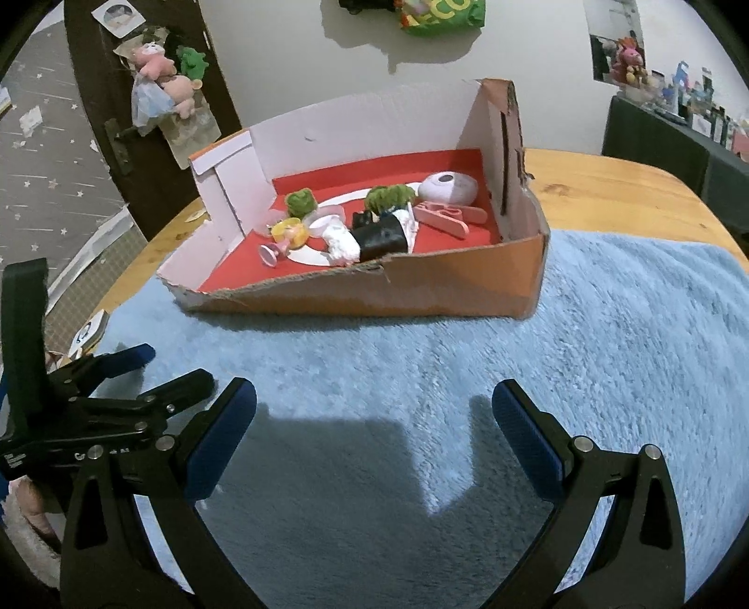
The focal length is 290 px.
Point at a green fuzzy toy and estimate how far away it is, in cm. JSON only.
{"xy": [300, 204], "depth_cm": 26.2}
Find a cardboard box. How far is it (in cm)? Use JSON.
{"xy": [433, 128], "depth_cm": 25.8}
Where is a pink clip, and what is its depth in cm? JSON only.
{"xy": [448, 219], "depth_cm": 20.0}
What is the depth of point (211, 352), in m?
0.187
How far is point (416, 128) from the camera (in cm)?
26.2
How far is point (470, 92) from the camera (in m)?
0.218
